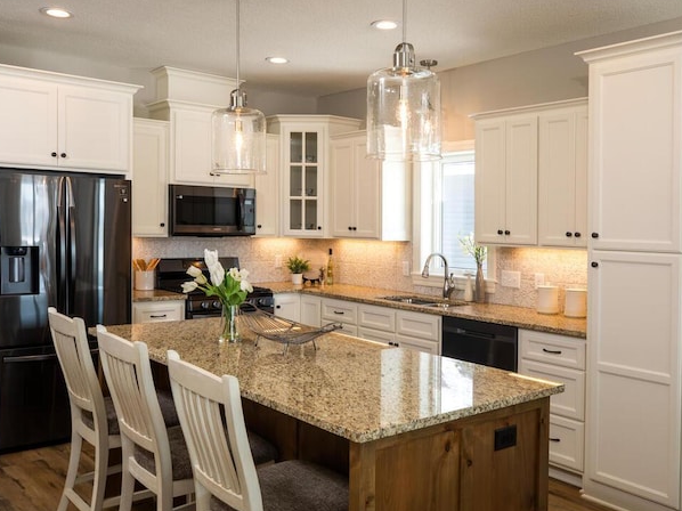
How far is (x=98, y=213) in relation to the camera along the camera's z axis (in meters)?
4.52

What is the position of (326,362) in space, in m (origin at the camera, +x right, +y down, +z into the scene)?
(-0.06, 0.43, 2.77)

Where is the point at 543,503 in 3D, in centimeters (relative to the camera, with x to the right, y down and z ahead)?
(73, 89, 245)

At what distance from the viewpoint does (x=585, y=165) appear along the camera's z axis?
13.0ft

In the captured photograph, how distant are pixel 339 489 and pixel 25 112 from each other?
3326 millimetres

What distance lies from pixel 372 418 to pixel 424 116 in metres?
1.12

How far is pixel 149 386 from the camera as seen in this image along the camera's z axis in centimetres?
244

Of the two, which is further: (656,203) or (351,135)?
(351,135)

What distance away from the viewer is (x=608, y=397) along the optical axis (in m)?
3.54

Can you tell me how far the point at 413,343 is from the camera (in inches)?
186

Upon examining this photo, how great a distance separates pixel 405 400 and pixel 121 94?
3.44 meters

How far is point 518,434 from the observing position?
2351mm

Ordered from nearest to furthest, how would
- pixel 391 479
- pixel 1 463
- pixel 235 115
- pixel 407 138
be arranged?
1. pixel 391 479
2. pixel 407 138
3. pixel 235 115
4. pixel 1 463

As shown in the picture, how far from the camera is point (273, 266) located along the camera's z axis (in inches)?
247

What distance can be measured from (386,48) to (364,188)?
130cm

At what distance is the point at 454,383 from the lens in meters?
2.43

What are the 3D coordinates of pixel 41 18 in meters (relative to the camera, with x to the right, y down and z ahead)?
(-1.81, -1.43, 4.12)

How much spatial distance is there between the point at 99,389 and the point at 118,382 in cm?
28

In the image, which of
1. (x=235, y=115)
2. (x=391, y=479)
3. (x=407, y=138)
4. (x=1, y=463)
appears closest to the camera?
(x=391, y=479)

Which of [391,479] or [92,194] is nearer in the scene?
[391,479]

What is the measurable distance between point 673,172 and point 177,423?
259 cm

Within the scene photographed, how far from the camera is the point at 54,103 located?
441 centimetres

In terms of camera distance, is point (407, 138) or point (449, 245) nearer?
point (407, 138)
